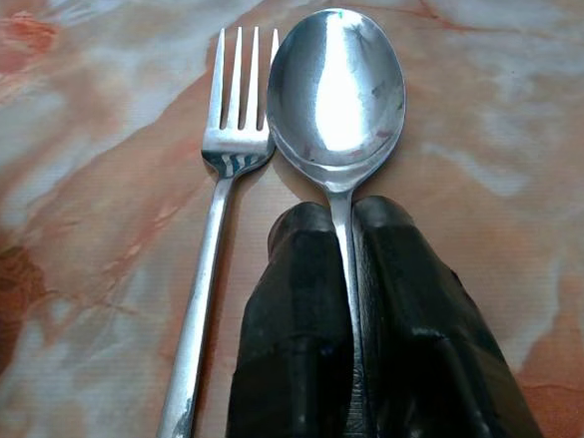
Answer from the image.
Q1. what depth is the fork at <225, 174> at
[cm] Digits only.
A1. 12.2

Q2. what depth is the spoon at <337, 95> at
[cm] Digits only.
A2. 12.0

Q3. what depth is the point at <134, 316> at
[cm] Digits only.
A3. 10.2

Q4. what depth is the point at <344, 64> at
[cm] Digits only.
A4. 12.0

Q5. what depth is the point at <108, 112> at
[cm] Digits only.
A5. 14.4

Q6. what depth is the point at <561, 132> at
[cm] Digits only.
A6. 13.2

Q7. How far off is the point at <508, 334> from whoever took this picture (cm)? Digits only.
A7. 9.8

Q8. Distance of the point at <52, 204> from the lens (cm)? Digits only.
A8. 12.2

